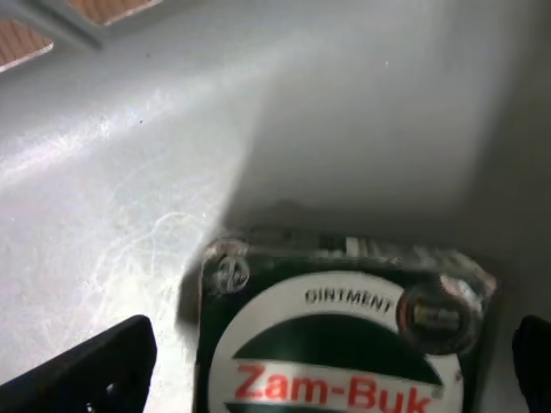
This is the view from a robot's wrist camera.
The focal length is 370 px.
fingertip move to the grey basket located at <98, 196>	left by 2.5 in; up by 1.1 in; forward by 0.9 in
